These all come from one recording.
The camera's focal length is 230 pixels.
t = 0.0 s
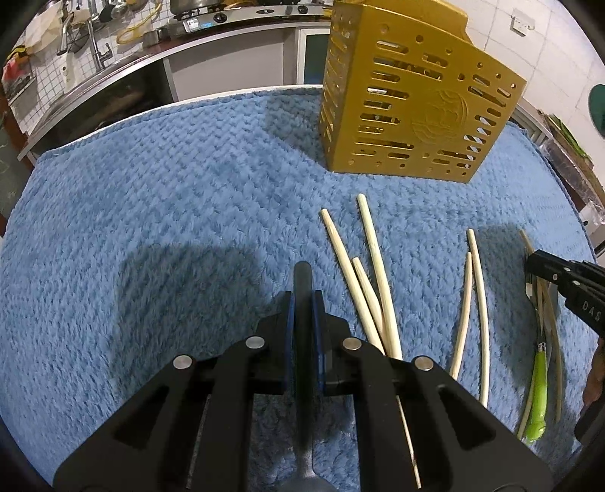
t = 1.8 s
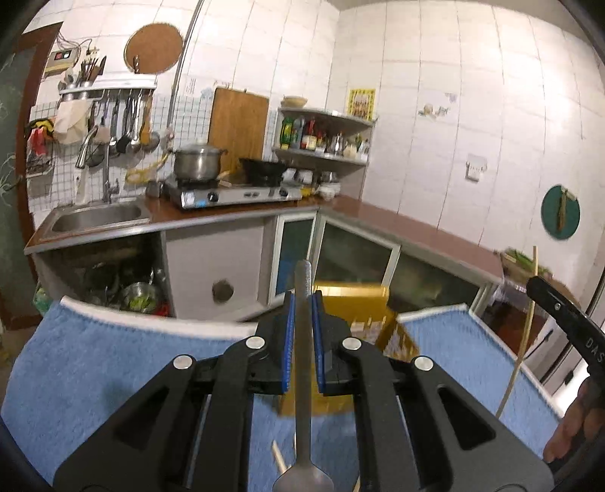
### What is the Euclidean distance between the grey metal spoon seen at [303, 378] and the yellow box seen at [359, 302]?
Somewhere around 184mm.

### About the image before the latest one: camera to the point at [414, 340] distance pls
Depth: 118mm.

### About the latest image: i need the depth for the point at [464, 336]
Close to 433mm.

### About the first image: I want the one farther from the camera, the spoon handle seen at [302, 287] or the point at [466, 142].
The point at [466, 142] is the farther one.

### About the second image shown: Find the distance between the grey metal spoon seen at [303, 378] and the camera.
About 103mm from the camera.

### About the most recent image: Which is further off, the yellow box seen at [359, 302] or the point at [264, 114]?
The point at [264, 114] is farther.

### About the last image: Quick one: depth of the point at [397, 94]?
Roughly 1432mm from the viewpoint.

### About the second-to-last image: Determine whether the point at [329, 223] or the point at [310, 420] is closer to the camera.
Closer: the point at [310, 420]

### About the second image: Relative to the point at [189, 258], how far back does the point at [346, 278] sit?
It's 422mm farther away.

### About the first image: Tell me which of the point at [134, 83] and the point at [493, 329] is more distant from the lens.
The point at [134, 83] is the farther one.

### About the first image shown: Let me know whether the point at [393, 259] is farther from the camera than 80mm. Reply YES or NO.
YES

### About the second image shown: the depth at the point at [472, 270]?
Maybe 833mm.

